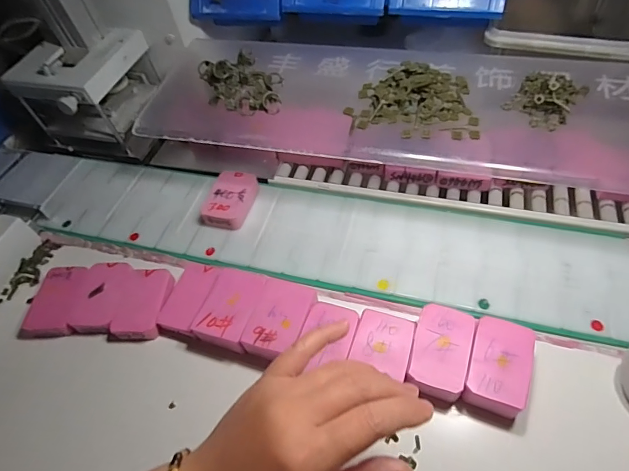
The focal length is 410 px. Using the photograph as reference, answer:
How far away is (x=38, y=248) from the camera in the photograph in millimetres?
489

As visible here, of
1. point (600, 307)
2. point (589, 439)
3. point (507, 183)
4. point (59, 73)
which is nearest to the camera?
point (589, 439)

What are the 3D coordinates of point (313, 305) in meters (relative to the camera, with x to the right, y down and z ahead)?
(0.000, 0.064, 0.374)

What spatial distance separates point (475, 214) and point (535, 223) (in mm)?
62

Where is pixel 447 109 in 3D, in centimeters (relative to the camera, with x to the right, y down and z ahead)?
(12.8, -12.2, 39.1)

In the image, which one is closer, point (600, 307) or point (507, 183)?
point (600, 307)

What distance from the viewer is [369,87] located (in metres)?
0.43

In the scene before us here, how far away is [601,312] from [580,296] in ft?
0.07

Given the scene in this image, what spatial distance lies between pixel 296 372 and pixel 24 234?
397 millimetres

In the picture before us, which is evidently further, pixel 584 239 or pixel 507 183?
pixel 507 183

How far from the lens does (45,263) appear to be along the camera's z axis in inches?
18.92

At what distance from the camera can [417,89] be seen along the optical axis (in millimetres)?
393

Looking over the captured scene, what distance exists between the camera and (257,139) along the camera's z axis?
0.41 meters

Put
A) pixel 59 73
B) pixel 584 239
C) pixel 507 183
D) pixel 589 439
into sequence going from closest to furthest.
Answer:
pixel 589 439
pixel 584 239
pixel 507 183
pixel 59 73

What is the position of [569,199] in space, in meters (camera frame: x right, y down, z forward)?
(0.286, -0.041, 0.449)

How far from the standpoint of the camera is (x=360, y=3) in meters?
0.46

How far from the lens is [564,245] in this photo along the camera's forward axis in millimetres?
404

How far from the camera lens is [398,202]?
469mm

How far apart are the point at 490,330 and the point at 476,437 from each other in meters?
0.09

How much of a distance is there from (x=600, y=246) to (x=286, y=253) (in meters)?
0.32

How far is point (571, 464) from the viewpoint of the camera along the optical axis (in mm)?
303

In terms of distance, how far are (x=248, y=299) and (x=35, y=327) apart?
22.4cm

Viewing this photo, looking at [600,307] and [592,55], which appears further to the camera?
[592,55]
